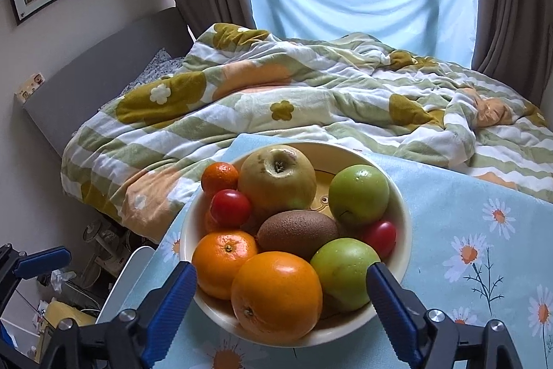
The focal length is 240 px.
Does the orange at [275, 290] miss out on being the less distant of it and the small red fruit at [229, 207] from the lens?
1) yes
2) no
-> 2)
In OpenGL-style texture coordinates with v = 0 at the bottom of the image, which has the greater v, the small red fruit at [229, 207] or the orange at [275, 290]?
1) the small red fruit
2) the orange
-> 1)
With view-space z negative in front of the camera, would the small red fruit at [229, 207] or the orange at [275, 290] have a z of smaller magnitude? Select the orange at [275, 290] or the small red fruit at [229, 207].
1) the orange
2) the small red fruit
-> 1)
